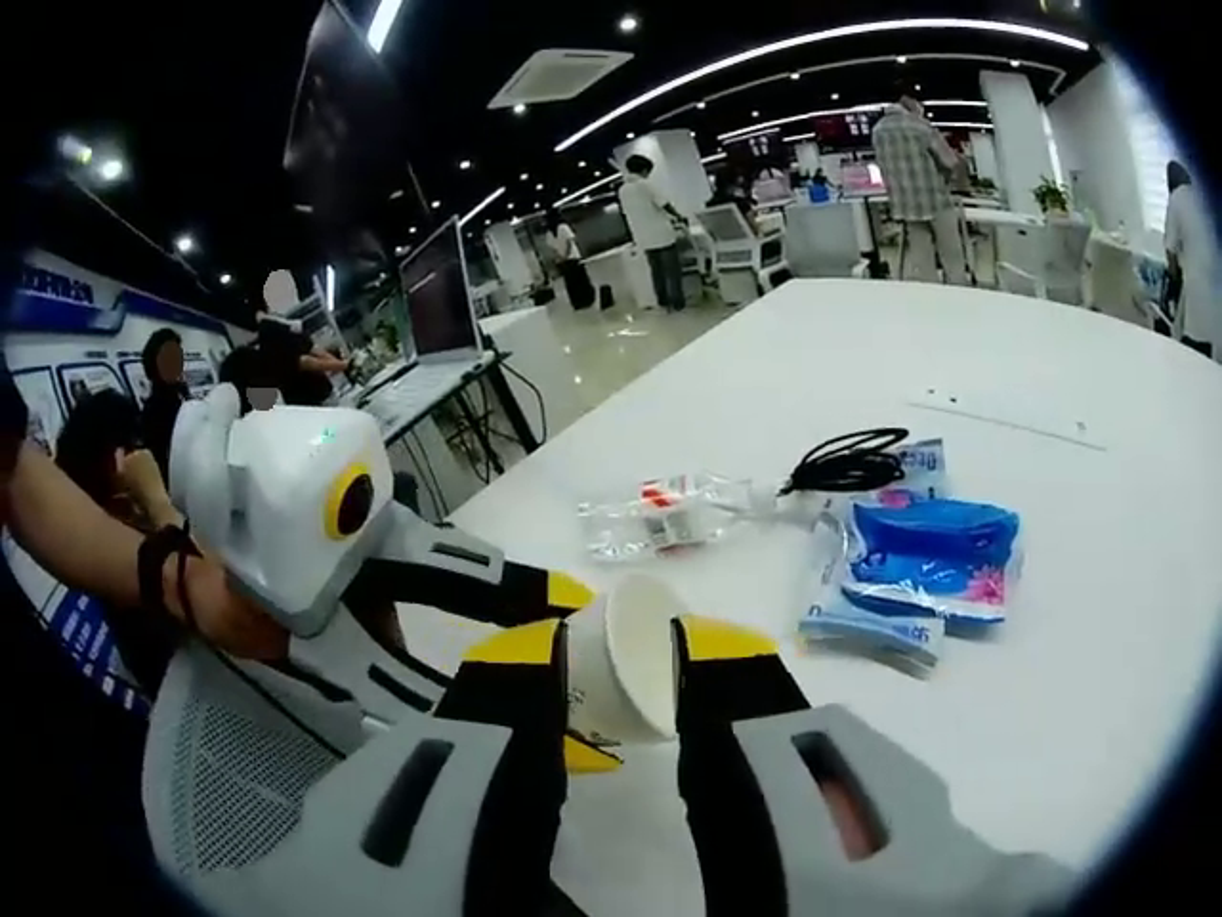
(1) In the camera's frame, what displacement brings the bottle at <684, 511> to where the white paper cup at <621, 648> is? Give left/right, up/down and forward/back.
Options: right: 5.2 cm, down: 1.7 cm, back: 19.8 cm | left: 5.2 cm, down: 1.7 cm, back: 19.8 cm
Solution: left: 5.2 cm, down: 1.7 cm, back: 19.8 cm
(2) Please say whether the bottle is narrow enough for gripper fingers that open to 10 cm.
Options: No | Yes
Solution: Yes
